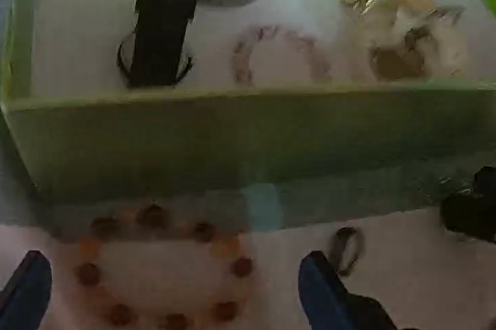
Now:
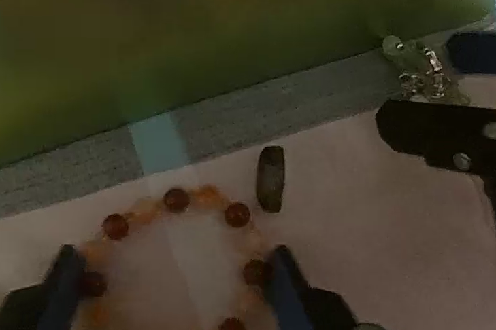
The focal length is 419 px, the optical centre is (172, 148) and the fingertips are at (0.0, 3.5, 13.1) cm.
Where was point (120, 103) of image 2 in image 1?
[240, 171]
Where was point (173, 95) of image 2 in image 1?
[278, 170]
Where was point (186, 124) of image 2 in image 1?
[286, 196]
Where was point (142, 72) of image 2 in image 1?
[261, 154]
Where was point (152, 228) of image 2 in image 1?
[251, 273]
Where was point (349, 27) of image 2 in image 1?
[421, 142]
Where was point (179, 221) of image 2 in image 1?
[272, 270]
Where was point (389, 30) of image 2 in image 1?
[449, 146]
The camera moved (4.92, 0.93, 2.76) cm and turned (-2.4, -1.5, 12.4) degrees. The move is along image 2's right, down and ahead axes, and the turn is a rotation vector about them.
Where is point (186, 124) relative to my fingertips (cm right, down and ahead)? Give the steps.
Match in image 1: (286, 196)
Lens distortion: small
Corrected for the turn = (286, 196) rotated by (2.4, 1.5, -12.4) degrees = (303, 152)
Parallax in x = 303 - 186 = 117 px
Pixels from centre = 303 - 172 = 131 px
Depth = (focal length * move right - pixels from centre * move ahead) / parallax = (419 * 4.92 - 131 * 2.76) / 117 = (2061.48 - 361.56) / 117 = 1699.92 / 117 = 14.5 cm
Right of the camera = (x - centre x) * depth / focal length = (186 - 172) * 14.5 / 419 = 0.5 cm
Down from the camera = (y - centre y) * depth / focal length = (124 - 148) * 14.5 / 419 = -0.8 cm
From the fingertips = (right, down, depth) - fingertips = (0.5, -0.8, 14.5) - (0.0, 3.5, 13.1) = (0.5, -4.3, 1.4) cm
Between the fingers? no
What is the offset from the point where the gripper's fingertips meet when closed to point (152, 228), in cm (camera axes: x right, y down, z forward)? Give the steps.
Match in image 1: (251, 273)
Lens distortion: small
Corrected for the turn = (251, 273) rotated by (2.4, 1.5, -12.4) degrees = (285, 234)
Parallax in x = 285 - 152 = 133 px
Pixels from centre = 285 - 172 = 113 px
Depth = (focal length * move right - pixels from centre * move ahead) / parallax = (419 * 4.92 - 113 * 2.76) / 133 = (2061.48 - 311.88) / 133 = 1749.6 / 133 = 13.2 cm
Right of the camera = (x - centre x) * depth / focal length = (152 - 172) * 13.2 / 419 = -0.6 cm
Down from the camera = (y - centre y) * depth / focal length = (228 - 148) * 13.2 / 419 = 2.5 cm
From the fingertips = (right, down, depth) - fingertips = (-0.6, 2.5, 13.2) - (0.0, 3.5, 13.1) = (-0.6, -1.0, 0.1) cm
Between the fingers? yes
